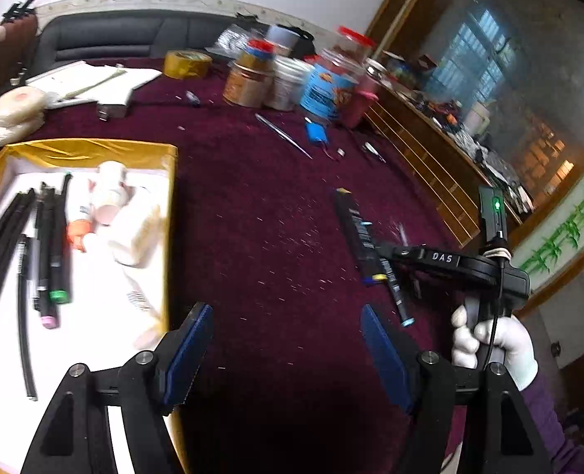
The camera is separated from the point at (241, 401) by 15 centimeters.
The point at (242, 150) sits 35 centimeters from the camera.
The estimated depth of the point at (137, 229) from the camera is 17 centimeters.
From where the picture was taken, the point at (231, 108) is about 42 centimeters away.
